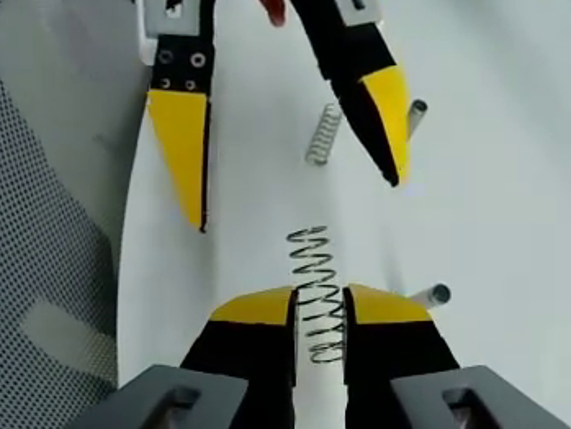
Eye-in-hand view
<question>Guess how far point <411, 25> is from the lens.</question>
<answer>33.7 cm</answer>
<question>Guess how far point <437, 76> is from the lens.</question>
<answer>30.3 cm</answer>
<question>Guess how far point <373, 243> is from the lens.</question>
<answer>22.9 cm</answer>
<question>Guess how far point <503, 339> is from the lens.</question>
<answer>20.2 cm</answer>
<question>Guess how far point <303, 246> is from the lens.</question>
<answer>22.4 cm</answer>
